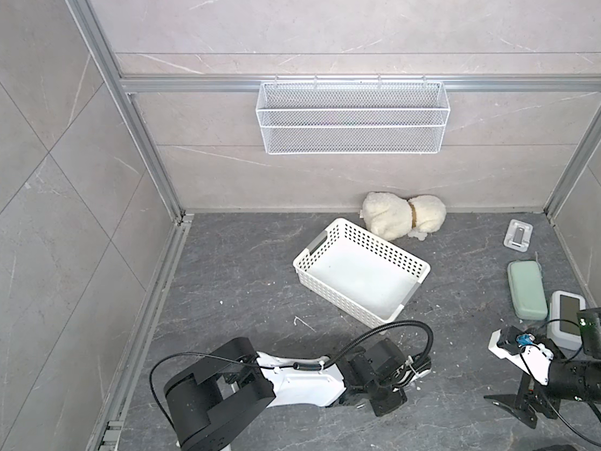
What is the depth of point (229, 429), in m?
0.464
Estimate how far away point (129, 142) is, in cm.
102.0
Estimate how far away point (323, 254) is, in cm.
109.7
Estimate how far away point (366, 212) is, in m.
1.103
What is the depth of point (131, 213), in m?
1.025
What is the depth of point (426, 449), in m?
0.803
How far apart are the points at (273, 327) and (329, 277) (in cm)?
20.4
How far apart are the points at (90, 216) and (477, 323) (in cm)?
93.8
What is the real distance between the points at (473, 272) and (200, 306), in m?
0.741
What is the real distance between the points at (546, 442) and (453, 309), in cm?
34.3
